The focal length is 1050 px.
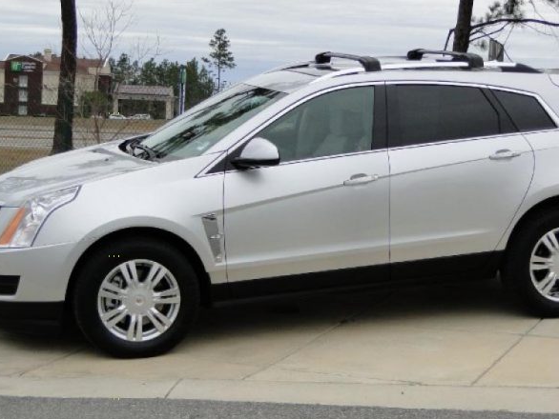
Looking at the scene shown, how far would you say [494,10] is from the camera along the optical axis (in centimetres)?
1780

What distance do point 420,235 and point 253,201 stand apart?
1.20 m

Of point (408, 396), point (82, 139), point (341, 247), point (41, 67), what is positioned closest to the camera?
point (408, 396)

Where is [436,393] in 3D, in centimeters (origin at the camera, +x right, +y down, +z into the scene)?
(87, 102, 581)

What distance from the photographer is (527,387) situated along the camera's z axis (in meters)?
5.93

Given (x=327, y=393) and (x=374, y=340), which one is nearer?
(x=327, y=393)

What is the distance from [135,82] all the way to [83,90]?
0.79m

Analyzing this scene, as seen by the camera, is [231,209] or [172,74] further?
[172,74]

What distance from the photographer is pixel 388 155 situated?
704 centimetres

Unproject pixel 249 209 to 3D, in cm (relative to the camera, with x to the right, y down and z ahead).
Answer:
(-19, 0, 670)

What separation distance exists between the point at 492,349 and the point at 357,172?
1448 mm

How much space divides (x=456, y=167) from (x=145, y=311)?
231 cm

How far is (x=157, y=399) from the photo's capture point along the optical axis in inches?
225

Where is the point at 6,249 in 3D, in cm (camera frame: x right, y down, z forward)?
(-167, 24, 646)

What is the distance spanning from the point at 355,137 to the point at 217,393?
6.98 feet

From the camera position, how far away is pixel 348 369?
6.39 m

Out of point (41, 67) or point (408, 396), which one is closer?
point (408, 396)

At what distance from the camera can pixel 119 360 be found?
21.7 feet

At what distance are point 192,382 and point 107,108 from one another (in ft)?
31.6

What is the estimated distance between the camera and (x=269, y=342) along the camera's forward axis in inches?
279

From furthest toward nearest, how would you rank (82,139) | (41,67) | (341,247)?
(41,67) > (82,139) > (341,247)

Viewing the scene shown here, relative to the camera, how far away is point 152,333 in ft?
21.7

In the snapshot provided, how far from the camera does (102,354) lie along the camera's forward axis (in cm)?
673
